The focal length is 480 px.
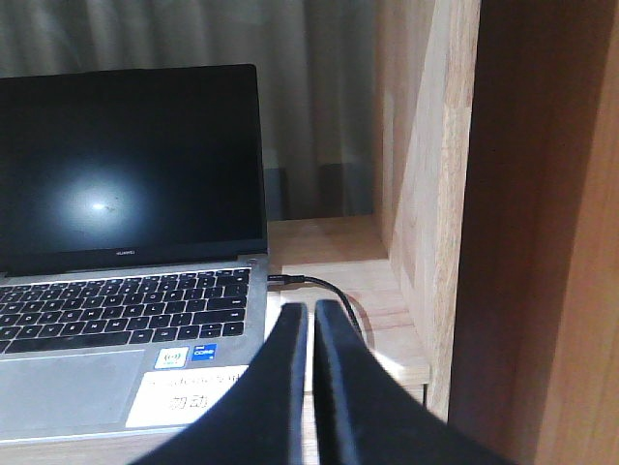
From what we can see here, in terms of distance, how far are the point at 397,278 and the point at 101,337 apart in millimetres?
286

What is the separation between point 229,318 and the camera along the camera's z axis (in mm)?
438

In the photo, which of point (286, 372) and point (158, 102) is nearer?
point (286, 372)

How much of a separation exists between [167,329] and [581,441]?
374 mm

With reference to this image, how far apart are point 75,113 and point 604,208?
0.523m

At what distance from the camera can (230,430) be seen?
65 millimetres

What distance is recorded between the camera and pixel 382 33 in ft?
1.651

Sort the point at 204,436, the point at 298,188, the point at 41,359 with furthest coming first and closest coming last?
the point at 298,188, the point at 41,359, the point at 204,436

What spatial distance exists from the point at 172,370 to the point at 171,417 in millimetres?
48

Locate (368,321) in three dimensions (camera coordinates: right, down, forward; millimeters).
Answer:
(52, 94, 440)

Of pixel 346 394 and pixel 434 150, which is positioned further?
pixel 434 150

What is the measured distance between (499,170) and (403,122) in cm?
17.7

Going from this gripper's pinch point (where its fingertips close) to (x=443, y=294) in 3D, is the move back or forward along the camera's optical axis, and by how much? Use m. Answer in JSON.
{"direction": "forward", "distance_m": 0.233}

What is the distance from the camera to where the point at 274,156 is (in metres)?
0.686

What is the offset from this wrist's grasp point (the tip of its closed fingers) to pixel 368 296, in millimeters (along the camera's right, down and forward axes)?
(57, 48, 359)

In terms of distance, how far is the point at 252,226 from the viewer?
0.546 metres

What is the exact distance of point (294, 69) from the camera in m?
0.666

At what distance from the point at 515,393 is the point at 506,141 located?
27.6 cm

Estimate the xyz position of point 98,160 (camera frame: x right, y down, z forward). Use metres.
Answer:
(-0.239, -0.066, 0.536)

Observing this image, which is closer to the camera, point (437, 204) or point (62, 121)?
point (437, 204)

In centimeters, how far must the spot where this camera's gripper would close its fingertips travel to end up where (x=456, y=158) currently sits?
22.1

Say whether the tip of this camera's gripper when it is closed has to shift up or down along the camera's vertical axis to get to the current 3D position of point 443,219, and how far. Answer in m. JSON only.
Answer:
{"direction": "up", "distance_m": 0.030}

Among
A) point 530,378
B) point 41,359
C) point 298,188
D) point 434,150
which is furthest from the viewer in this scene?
point 298,188

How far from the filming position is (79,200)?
53.8 cm

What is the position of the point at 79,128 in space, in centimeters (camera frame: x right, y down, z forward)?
(-25.9, -10.2, 53.4)

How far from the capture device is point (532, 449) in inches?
19.98

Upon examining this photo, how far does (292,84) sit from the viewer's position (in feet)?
2.186
